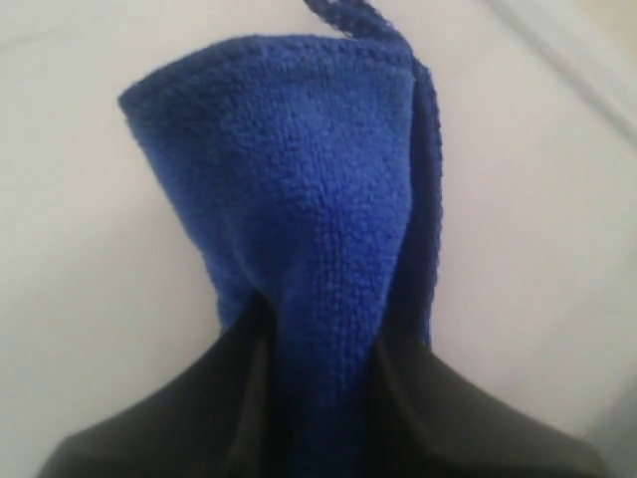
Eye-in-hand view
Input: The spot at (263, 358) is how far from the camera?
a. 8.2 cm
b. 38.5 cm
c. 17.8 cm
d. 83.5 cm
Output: a
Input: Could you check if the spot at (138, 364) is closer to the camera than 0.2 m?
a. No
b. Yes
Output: b
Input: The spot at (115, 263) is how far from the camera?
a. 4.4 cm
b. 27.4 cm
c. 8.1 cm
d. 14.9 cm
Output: d
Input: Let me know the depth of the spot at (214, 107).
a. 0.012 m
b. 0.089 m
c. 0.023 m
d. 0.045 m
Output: b
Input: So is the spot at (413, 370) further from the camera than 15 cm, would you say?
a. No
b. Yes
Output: a
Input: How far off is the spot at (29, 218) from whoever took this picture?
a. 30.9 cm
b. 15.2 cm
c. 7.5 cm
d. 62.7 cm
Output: b
